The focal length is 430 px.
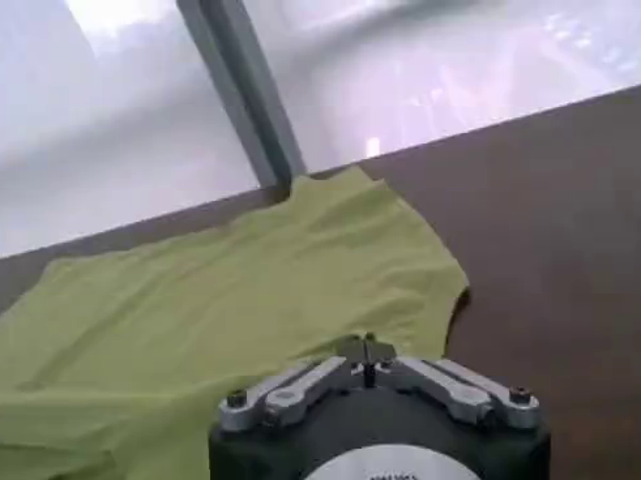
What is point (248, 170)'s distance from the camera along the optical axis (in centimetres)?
76.6

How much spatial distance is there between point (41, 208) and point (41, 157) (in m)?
0.11

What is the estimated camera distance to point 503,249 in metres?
0.34

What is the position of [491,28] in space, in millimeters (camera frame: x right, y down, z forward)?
(244, -302, 595)

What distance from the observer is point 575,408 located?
21.2 cm

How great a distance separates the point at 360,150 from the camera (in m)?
0.72

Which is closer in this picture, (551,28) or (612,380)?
(612,380)

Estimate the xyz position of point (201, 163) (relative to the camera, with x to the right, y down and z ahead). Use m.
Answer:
(-0.208, -0.134, 0.763)

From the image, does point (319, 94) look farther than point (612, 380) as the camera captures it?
Yes

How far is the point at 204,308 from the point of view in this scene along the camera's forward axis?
0.43 metres

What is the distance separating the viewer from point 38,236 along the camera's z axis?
873 millimetres

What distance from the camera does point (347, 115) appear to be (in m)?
0.69

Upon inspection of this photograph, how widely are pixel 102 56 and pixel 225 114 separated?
0.674 feet

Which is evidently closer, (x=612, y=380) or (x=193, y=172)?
(x=612, y=380)

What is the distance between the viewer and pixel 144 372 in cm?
37.9

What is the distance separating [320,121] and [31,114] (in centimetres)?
49.4

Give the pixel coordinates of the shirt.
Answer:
(223, 326)

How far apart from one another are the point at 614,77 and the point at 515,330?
536 mm
